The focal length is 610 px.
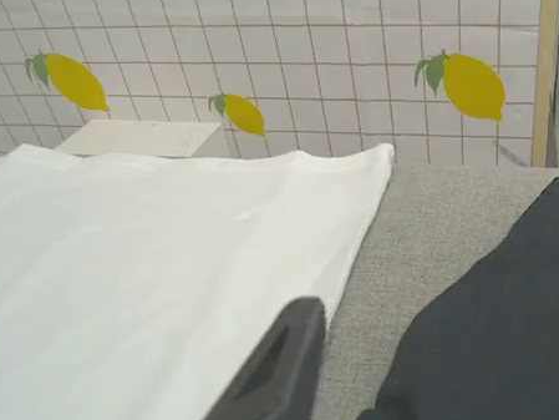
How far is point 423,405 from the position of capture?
6.85 inches

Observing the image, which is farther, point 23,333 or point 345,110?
point 345,110

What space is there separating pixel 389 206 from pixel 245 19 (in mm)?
609

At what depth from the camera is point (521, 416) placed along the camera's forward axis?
17.7 centimetres

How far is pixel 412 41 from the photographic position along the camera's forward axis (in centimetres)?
78.8

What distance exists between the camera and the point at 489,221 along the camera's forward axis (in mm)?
284

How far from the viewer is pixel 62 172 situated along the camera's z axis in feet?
1.309

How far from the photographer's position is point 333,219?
0.301 metres

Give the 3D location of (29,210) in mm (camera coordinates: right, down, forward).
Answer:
(-126, 1, 356)

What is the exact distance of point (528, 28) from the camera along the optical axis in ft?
2.365

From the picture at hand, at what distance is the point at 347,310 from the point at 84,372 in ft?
0.320

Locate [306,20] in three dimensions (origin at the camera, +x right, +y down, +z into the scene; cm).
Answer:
(3.9, -24.3, 82.6)

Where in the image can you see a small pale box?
(141,138)

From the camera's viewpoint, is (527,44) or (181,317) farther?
(527,44)

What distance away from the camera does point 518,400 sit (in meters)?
0.182

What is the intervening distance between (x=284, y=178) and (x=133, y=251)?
0.089 meters

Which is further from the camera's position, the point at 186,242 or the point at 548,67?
the point at 548,67
